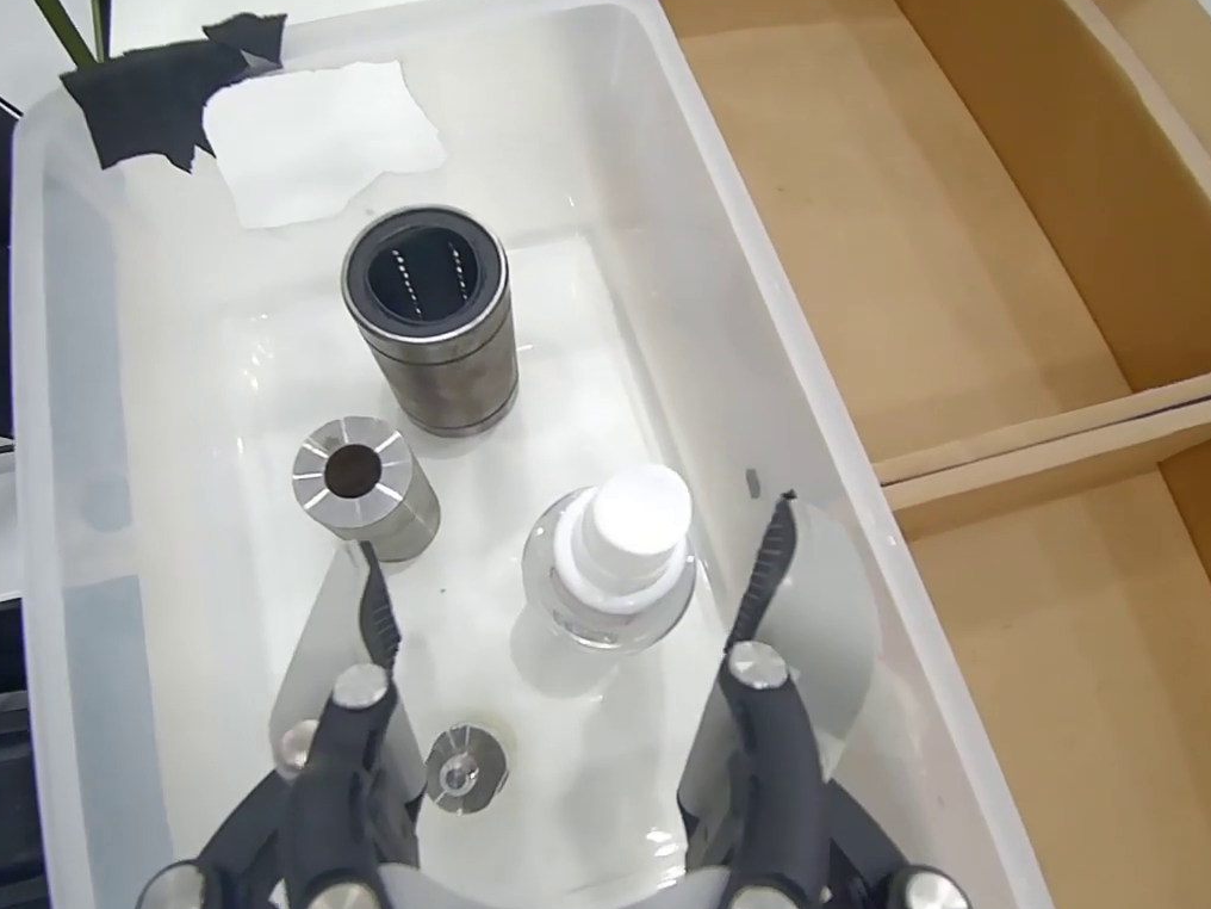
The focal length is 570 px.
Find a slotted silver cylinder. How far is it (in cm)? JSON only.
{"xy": [360, 484], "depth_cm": 18.2}
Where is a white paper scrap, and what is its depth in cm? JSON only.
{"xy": [325, 143], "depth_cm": 18.9}
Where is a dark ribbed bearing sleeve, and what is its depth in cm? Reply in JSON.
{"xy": [439, 328], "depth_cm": 16.9}
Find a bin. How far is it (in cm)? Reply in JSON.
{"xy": [813, 407], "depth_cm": 13.8}
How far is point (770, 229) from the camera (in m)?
0.262
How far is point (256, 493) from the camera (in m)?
0.224
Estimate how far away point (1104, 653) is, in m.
0.220
